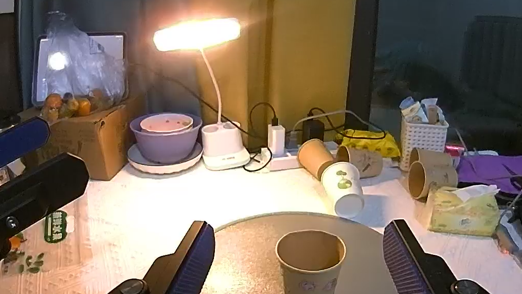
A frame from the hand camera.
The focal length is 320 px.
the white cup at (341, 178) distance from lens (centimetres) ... 53.7
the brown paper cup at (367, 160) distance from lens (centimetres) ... 64.0
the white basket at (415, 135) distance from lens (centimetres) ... 66.5
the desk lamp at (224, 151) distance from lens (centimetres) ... 71.1
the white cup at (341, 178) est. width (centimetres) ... 5.6
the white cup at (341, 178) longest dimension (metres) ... 0.101
